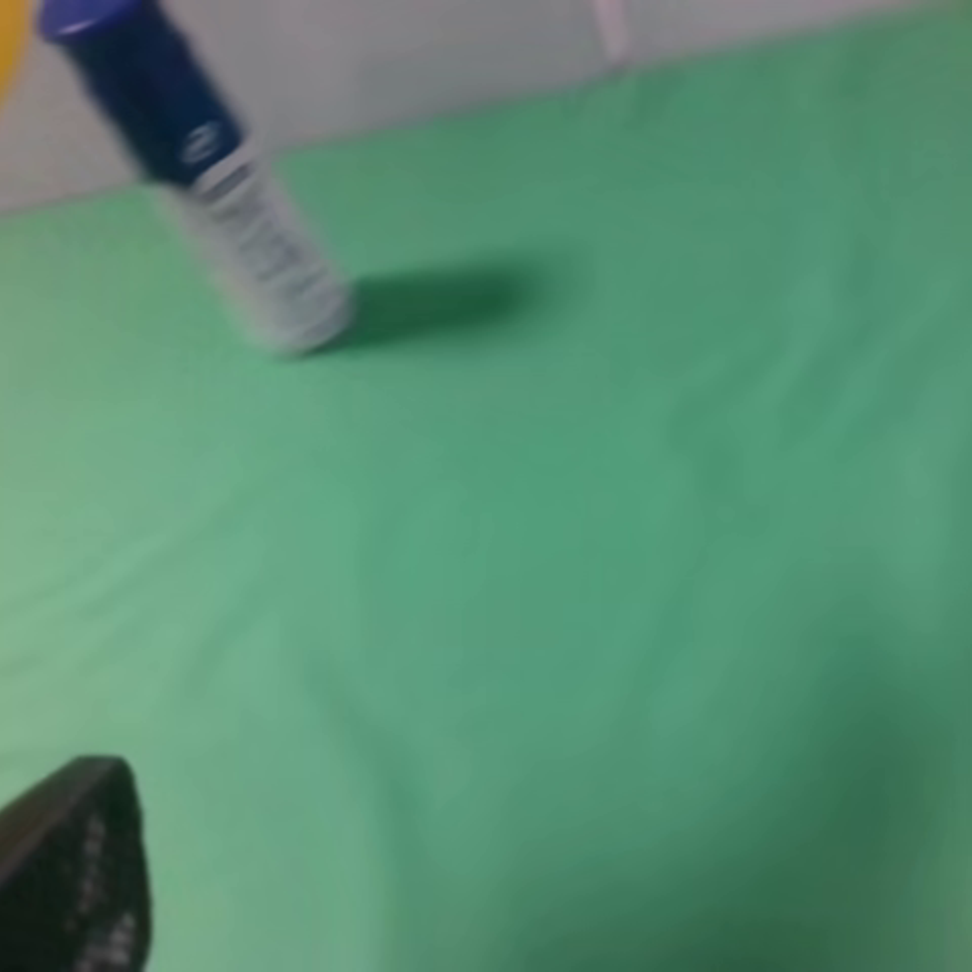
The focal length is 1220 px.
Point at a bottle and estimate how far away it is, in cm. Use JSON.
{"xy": [217, 193], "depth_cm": 49.9}
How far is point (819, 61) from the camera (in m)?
0.612
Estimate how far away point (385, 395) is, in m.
0.538
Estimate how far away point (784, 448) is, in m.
0.460
